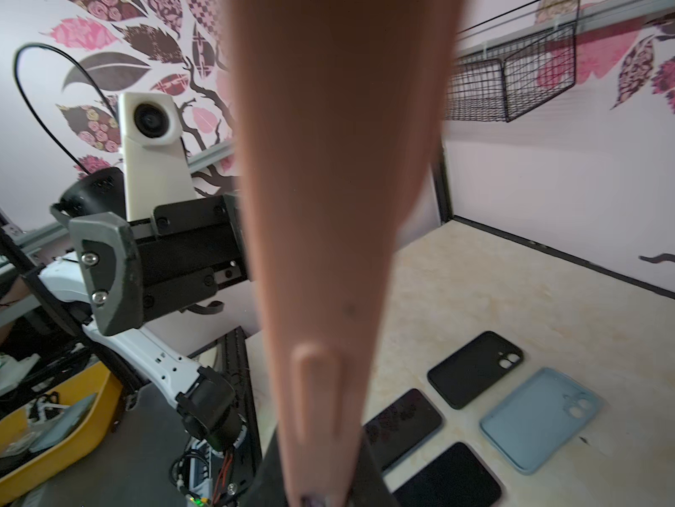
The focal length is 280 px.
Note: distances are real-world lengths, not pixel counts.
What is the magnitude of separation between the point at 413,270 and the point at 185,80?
2.236ft

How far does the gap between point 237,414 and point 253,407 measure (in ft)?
0.256

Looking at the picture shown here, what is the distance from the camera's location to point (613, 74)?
1.564 feet

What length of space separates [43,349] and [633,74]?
1.765 meters

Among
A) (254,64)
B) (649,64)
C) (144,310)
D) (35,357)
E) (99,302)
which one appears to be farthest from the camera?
(35,357)

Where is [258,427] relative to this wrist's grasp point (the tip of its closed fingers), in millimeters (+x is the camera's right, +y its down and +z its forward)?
(-144, 261, 446)

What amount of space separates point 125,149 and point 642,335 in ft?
2.276

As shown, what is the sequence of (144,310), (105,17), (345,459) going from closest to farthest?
(345,459) → (144,310) → (105,17)

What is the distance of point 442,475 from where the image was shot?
1.304 feet

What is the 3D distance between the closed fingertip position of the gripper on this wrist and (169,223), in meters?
0.155

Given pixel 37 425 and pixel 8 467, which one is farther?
pixel 37 425

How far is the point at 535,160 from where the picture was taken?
0.645 metres

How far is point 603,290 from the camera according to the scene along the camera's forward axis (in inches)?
21.82

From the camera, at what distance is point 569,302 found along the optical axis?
0.553 m

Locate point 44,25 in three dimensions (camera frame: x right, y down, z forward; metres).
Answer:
(-0.539, -0.391, 0.464)

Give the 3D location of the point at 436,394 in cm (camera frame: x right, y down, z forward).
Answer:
(16.0, 21.5, 49.0)

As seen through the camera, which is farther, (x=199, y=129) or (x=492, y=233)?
(x=492, y=233)

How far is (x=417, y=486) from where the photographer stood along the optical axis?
1.300 ft

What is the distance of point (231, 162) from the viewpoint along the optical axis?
0.666m

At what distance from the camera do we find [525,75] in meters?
0.572

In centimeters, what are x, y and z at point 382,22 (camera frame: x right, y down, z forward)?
(0.4, -2.2, 2.8)

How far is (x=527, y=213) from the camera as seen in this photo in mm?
718

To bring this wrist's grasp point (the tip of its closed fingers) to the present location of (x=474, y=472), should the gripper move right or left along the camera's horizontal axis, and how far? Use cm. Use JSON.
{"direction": "right", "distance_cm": 18.1}

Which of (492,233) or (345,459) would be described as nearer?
(345,459)

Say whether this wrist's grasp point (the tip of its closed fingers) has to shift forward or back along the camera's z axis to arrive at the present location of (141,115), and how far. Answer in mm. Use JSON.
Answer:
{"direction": "forward", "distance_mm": 81}

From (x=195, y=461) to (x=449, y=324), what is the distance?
21.26 inches

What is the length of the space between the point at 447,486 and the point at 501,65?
0.538 metres
